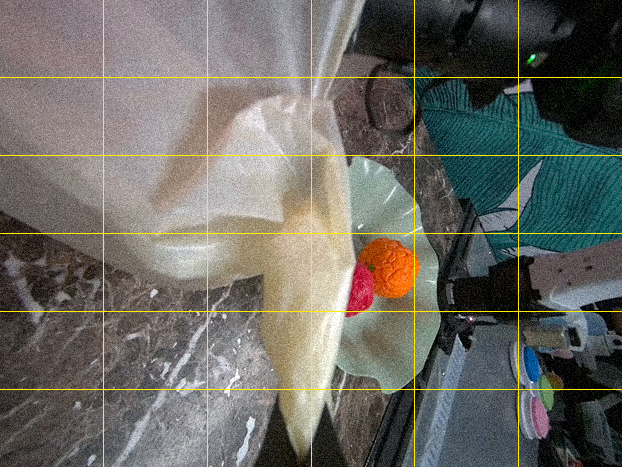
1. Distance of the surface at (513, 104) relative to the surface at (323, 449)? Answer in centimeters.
72.2 cm
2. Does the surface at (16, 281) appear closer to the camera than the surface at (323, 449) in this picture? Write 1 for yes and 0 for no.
0
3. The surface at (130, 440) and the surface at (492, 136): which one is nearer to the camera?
the surface at (130, 440)
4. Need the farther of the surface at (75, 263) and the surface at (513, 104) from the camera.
the surface at (513, 104)
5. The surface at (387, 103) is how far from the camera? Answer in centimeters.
51.8 cm
